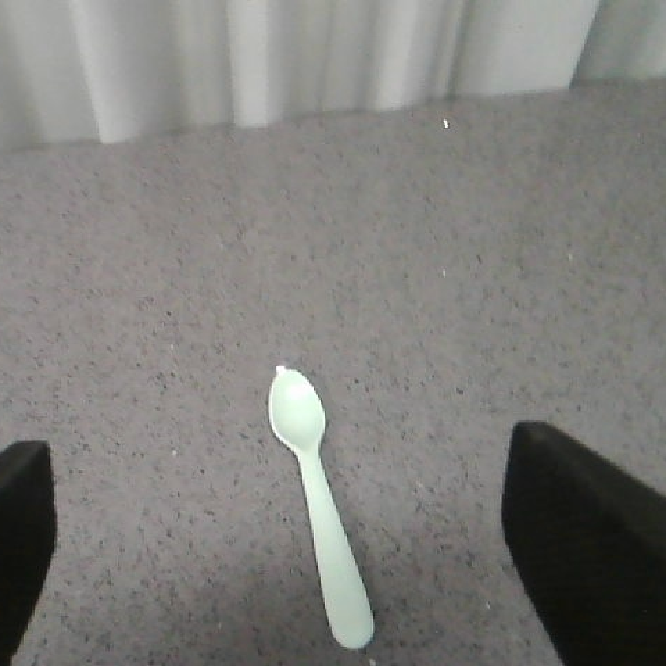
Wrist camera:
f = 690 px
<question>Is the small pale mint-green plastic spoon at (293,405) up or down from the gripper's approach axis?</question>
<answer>Go down.</answer>
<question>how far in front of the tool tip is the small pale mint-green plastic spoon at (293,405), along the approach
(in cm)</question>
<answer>Around 26.5 centimetres forward.</answer>
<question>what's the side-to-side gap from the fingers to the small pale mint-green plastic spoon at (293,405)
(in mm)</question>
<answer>Best guess: 15 millimetres to the right.</answer>
